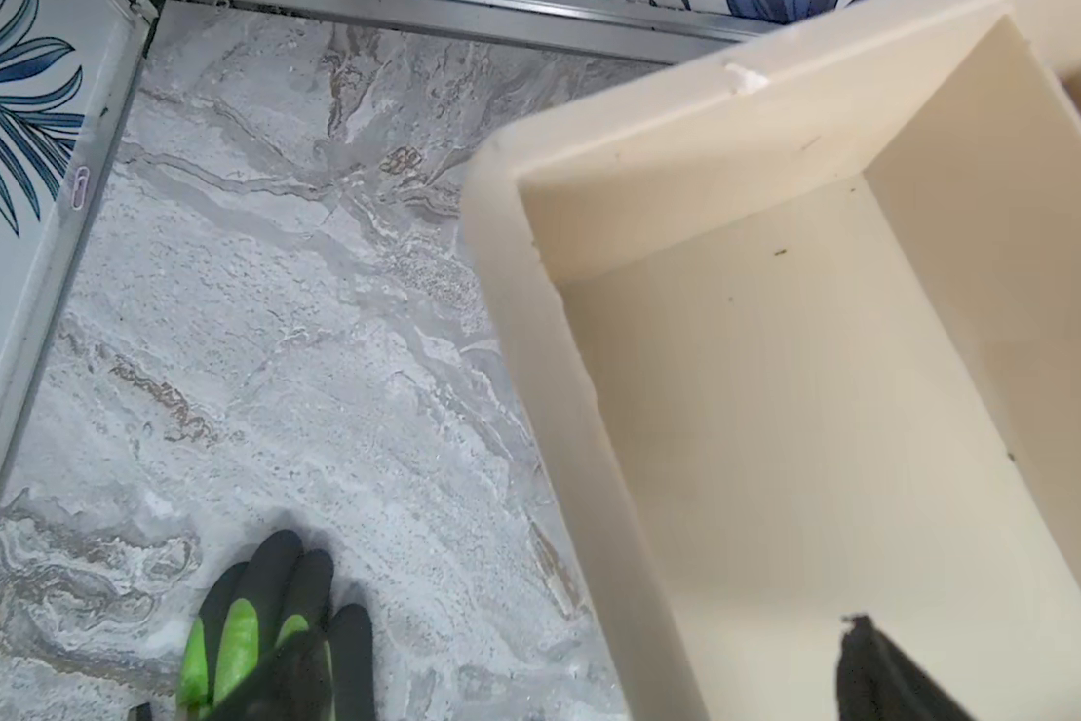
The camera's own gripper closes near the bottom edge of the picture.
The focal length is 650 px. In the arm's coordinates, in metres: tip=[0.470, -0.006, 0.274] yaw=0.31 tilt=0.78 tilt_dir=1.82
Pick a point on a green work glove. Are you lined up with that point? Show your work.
Green work glove: at (246, 638)
Where the gripper would land, going straight down: (557, 563)
Gap right in the picture ≈ -0.146 m
Gap up in the picture ≈ -0.030 m
Picture right, in the arm's axes = (cos(yaw), sin(yaw)) = (cos(0.31), sin(0.31)) = (0.952, 0.305)
Picture up, in the arm's axes = (-sin(yaw), cos(yaw)) = (-0.305, 0.952)
Move = gap right * picture right + gap up * picture up = -0.146 * (0.952, 0.305) + (-0.030) * (-0.305, 0.952) = (-0.130, -0.073) m
Target = tip + move = (0.470, -0.006) + (-0.130, -0.073) = (0.340, -0.079) m
Length of the move = sqrt((-0.130)^2 + (-0.073)^2) = 0.149 m
Lined up (within 0.02 m)? 0.149 >= 0.02, so no
